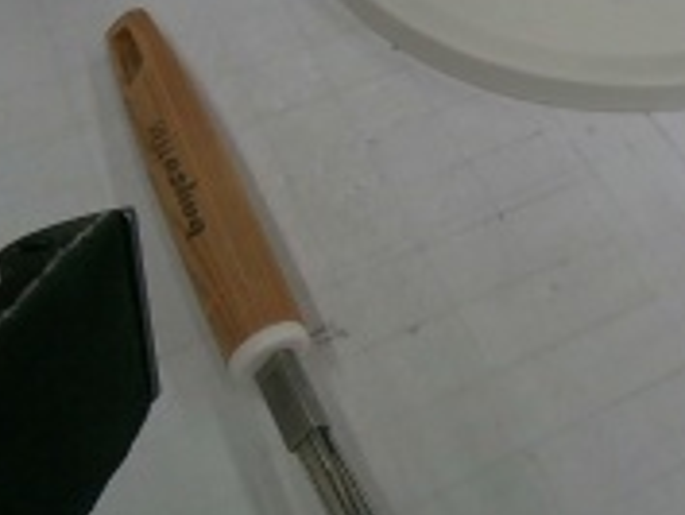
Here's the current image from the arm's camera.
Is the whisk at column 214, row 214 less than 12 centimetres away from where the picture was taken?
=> no
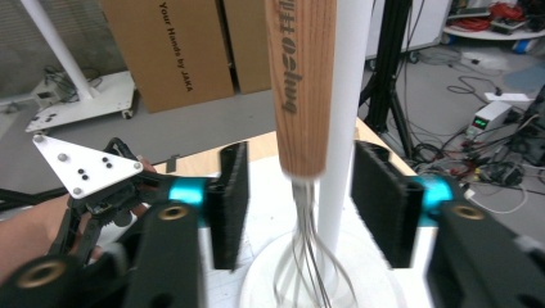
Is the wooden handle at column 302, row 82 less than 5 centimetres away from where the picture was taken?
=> no
